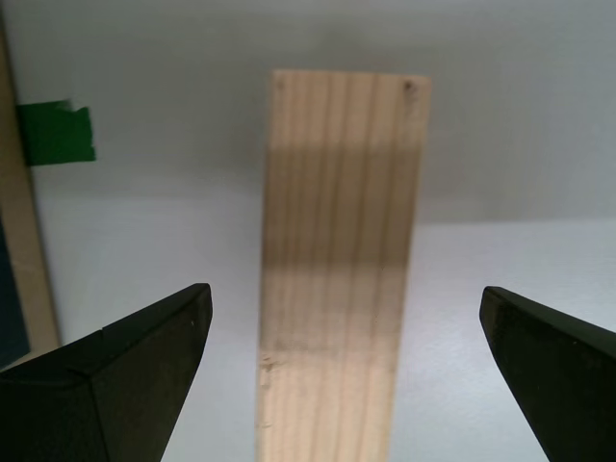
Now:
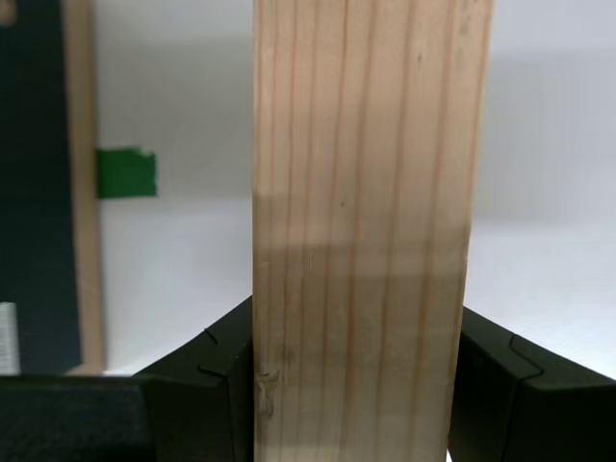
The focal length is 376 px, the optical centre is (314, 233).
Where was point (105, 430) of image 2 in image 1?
on the gripper
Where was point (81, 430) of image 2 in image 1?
on the gripper
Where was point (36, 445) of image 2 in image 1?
on the gripper
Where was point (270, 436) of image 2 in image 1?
moved
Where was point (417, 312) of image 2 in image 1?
moved
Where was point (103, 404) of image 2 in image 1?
on the gripper
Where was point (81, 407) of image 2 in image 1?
on the gripper
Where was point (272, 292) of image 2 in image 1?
moved
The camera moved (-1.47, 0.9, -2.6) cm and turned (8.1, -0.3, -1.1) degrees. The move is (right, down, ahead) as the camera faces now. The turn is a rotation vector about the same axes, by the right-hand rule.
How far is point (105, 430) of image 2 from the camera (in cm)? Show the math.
In image 1: it moves with the camera, so can't triangulate
Depth by eye: about 3.7 cm
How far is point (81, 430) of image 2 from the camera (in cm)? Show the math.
In image 1: it moves with the camera, so can't triangulate
Depth by eye: about 3.7 cm
